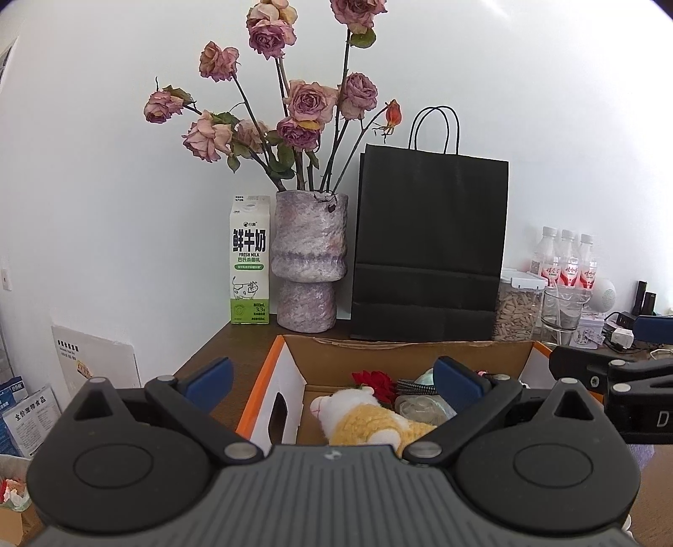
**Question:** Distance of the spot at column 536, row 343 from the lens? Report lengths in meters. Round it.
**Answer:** 0.35 metres

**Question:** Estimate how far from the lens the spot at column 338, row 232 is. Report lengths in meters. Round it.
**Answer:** 0.53 metres

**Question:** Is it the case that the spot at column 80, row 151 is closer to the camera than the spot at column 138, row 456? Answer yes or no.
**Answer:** No

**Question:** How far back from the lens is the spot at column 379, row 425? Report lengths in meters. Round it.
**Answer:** 0.20 metres

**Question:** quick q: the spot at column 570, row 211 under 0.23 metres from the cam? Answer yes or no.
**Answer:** No

